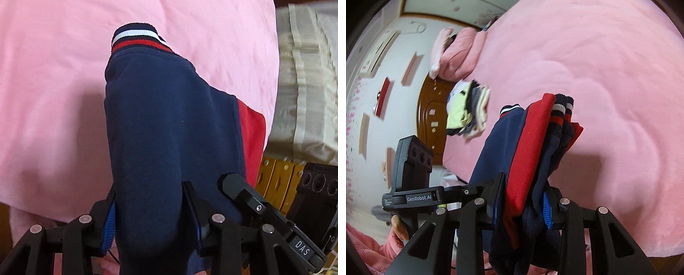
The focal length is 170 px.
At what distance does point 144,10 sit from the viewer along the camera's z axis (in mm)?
340

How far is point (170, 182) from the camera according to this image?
4.09 inches

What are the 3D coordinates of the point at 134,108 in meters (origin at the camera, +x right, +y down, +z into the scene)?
(-0.023, -0.020, 0.113)

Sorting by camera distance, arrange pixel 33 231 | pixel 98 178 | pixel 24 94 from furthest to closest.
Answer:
pixel 98 178, pixel 24 94, pixel 33 231

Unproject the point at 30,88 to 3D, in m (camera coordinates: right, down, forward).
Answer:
(-0.264, -0.101, 0.242)

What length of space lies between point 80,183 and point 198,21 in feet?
1.81

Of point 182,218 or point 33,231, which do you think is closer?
point 33,231

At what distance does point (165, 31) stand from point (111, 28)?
142mm

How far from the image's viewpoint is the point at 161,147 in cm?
11.2

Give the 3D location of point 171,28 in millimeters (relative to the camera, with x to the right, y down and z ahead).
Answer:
(12, -287, 389)

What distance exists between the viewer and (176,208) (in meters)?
0.10

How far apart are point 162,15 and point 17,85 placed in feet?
1.26

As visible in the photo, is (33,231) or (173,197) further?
(173,197)

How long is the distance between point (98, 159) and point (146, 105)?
26.7 centimetres

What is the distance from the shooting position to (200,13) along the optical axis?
17.41 inches

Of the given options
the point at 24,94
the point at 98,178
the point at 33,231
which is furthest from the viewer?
the point at 98,178

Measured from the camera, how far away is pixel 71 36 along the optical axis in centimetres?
27.0

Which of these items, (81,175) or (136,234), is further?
(81,175)

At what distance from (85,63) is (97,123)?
12.7 cm

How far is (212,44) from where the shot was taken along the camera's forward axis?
0.48 m

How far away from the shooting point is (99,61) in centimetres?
30.8

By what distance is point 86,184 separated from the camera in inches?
12.94

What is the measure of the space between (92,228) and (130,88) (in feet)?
0.30
